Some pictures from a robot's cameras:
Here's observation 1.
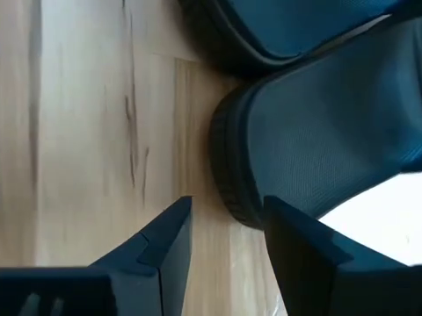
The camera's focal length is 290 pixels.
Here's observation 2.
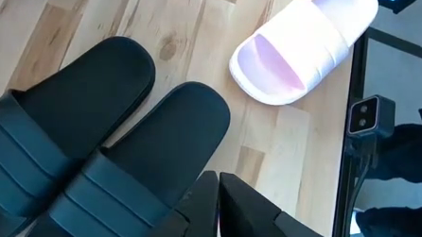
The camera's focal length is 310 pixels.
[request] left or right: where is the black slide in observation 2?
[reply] left
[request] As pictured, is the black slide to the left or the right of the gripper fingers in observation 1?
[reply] right
